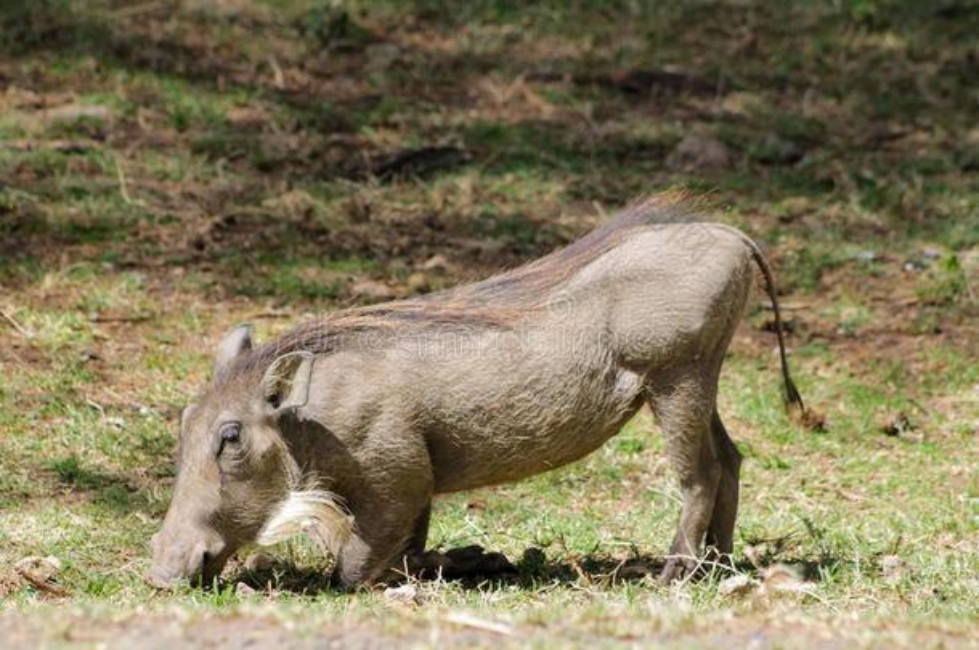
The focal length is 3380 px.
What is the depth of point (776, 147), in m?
16.62
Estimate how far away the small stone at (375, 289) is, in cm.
1313.3
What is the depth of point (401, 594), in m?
7.95
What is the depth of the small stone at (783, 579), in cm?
781.4
